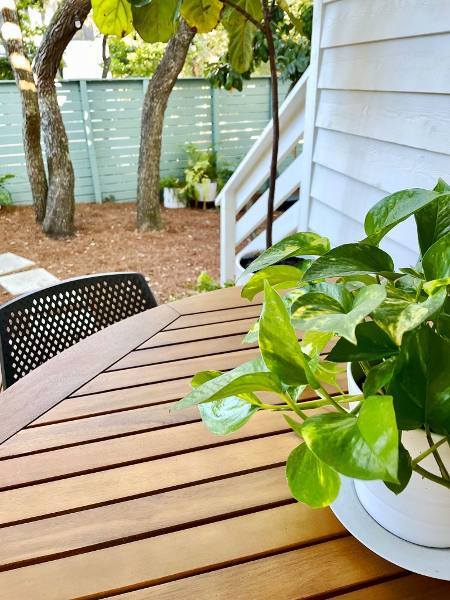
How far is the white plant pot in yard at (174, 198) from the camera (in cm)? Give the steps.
Opposite edges: (163, 201), (185, 201)
Actual size ≈ 23.3 cm
Size in the image = 185 − 163 = 22 px
Focal length ≈ 490 px
Distance from the camera = focal length × actual size ÷ size in the image = 490 × 23.3 ÷ 22 = 519.0 cm
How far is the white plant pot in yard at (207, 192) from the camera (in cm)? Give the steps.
Opposite edges: (195, 192), (217, 192)
Actual size ≈ 22.0 cm
Size in the image = 217 − 195 = 22 px
Distance from the camera = focal length × actual size ÷ size in the image = 490 × 22.0 ÷ 22 = 490.0 cm
